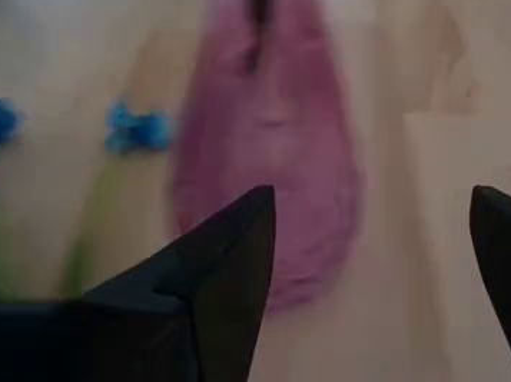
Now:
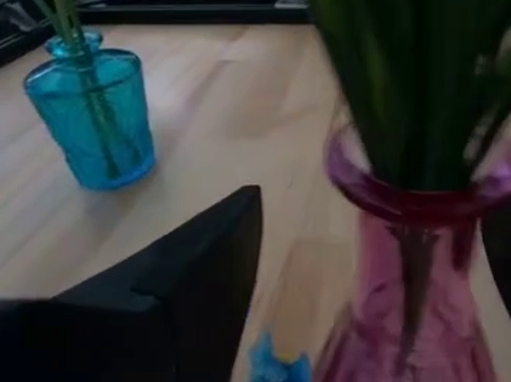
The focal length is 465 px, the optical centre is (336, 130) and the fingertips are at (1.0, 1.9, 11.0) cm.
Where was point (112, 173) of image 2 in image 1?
out of view
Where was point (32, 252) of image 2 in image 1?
out of view
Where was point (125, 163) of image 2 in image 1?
out of view
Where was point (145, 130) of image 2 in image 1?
out of view
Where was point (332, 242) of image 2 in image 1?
[191, 30]
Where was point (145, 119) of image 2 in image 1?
out of view
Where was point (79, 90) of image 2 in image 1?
out of view
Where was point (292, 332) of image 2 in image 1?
[149, 95]
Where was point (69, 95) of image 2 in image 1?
out of view
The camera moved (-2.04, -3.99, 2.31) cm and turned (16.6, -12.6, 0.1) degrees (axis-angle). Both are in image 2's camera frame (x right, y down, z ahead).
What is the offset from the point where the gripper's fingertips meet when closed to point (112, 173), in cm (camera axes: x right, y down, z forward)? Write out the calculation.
Same point in image 1: out of view, so can't triangulate
Estimated depth ≈ 31.2 cm
Right of the camera ≈ -15.2 cm
Down from the camera ≈ 3.0 cm
Offset = (right, down, depth) − fingertips = (-15.2, 3.0, 31.2) − (1.0, 1.9, 11.0) = (-16.2, 1.1, 20.2) cm
Between the fingers? no
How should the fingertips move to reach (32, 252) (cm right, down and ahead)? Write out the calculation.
Same point in image 1: out of view, so can't triangulate
Estimated depth ≈ 26.7 cm
Right of the camera ≈ -17.7 cm
Down from the camera ≈ 7.1 cm
Offset = (right, down, depth) − fingertips = (-17.7, 7.1, 26.7) − (1.0, 1.9, 11.0) = (-18.7, 5.2, 15.7) cm
Between the fingers? no
